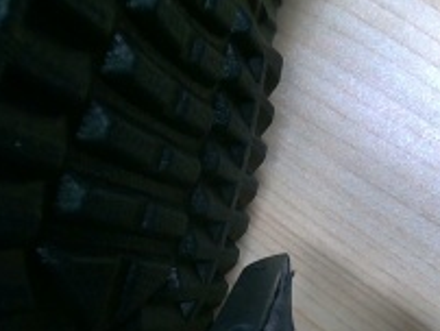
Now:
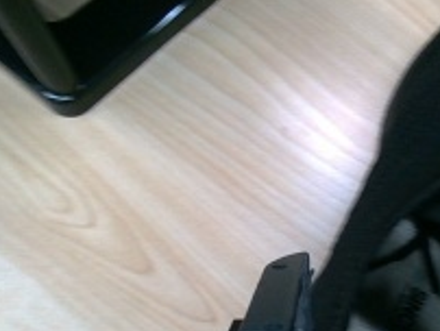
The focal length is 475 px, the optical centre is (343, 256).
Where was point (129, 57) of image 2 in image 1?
out of view
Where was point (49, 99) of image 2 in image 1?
out of view
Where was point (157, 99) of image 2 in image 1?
out of view
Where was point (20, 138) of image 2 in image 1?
out of view
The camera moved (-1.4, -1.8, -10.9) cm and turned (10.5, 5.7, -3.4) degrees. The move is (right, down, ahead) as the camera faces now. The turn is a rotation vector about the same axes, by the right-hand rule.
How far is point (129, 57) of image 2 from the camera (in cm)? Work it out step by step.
In image 1: out of view, so can't triangulate
Estimated depth ≈ 24.8 cm
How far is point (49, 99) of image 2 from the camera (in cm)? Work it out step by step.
In image 1: out of view, so can't triangulate
Estimated depth ≈ 23.4 cm
